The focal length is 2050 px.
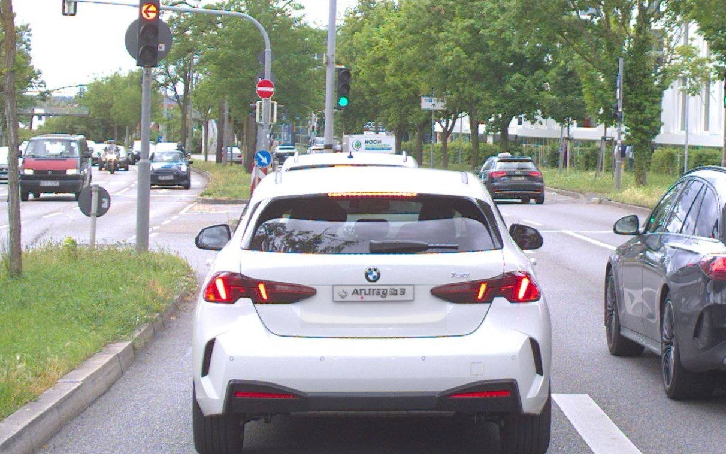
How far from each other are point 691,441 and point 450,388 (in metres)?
2.13

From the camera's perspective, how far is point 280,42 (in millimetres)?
70593

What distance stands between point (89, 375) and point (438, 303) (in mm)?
3862

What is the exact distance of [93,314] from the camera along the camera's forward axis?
1593 centimetres

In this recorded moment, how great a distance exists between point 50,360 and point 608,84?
2548 inches

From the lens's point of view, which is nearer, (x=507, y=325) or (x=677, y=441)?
(x=507, y=325)

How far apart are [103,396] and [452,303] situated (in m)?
3.47

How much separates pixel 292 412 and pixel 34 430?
1.45 meters

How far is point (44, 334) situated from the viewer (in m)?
14.4

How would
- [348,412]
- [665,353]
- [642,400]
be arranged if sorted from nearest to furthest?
[348,412] < [642,400] < [665,353]

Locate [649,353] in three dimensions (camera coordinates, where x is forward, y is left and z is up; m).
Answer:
(15.07, -2.11, -0.93)

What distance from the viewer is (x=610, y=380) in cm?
1424

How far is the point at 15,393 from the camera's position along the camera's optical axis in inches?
450

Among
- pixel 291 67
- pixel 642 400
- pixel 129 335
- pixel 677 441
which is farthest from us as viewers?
pixel 291 67

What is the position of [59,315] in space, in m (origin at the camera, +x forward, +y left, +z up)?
(15.92, 2.34, -0.68)

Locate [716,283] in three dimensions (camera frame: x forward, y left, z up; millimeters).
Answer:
(11942, -2060, -327)

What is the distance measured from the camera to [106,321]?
1578 cm

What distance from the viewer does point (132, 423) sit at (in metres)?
11.9

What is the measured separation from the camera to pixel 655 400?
13231mm

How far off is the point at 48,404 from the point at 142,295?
6.47 m

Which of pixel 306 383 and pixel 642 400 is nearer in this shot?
pixel 306 383

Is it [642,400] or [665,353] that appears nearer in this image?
[642,400]

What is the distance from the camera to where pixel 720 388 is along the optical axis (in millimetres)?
11748
